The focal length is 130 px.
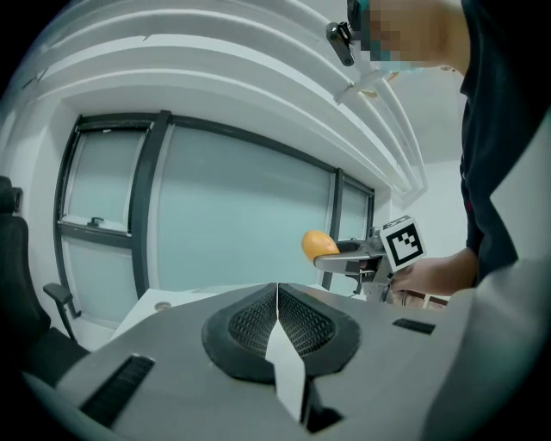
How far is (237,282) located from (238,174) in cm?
86.8

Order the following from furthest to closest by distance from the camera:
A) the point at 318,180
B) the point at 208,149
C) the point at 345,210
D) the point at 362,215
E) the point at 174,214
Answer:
the point at 362,215 > the point at 345,210 > the point at 318,180 > the point at 208,149 > the point at 174,214

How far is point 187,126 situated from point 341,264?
1.22 meters

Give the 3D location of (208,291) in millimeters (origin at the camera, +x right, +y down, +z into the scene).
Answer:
(-536, 558, 870)

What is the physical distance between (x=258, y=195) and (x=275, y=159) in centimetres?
35.7

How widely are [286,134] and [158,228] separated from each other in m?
1.17

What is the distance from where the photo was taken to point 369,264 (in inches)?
7.16

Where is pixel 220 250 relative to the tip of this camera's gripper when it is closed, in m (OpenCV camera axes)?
(-0.437, 0.175, 0.813)

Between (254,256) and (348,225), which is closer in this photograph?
(254,256)

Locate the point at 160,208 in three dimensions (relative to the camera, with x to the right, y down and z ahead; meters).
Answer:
(-0.804, -0.076, 0.716)

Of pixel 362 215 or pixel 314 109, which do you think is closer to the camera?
pixel 314 109

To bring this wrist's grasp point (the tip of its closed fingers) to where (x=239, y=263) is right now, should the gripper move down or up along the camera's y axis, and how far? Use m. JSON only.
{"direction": "down", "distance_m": 0.294}

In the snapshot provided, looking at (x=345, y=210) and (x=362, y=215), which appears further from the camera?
(x=362, y=215)

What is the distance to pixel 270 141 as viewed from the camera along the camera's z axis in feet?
3.27

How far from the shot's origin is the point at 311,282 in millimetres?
1368

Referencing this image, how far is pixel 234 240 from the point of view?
96.9 centimetres

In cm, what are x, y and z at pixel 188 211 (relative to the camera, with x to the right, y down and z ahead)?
(-62.8, -6.0, 80.7)

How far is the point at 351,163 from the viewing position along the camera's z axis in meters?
1.16

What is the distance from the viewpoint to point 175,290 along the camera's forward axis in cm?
76.3

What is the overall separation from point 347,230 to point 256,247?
121.4 cm

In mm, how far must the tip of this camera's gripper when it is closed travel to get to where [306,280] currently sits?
1393

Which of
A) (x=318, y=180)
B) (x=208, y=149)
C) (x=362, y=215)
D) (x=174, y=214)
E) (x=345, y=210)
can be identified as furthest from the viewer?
(x=362, y=215)

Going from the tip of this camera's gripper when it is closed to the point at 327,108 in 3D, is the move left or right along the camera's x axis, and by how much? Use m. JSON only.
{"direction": "right", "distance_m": 0.376}

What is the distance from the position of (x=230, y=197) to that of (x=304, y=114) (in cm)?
83.1

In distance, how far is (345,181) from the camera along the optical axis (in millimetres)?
1432

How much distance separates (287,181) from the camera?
115.5 cm

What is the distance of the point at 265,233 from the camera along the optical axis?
108.4 centimetres
